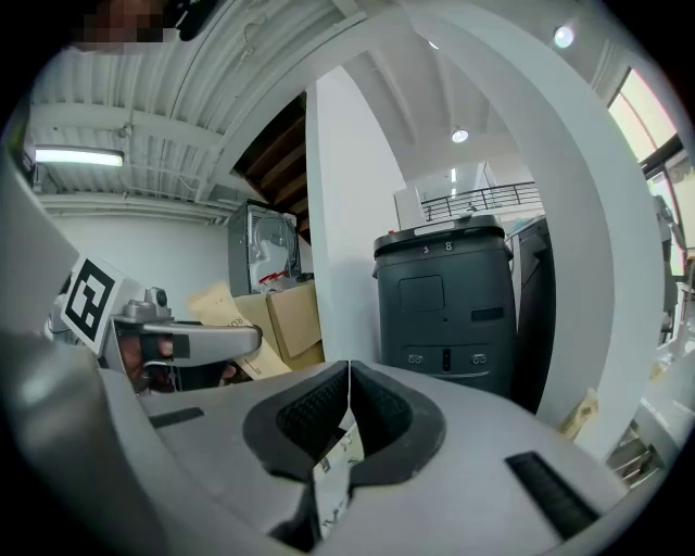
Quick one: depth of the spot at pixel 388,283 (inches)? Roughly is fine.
around 25 inches
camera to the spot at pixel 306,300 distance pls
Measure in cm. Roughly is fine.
around 69 centimeters
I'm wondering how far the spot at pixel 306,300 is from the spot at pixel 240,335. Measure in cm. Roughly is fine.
around 57 centimeters
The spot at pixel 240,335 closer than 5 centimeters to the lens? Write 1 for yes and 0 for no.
0
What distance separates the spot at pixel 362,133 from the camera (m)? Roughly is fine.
around 1.27 meters
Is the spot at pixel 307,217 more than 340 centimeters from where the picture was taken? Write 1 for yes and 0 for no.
0
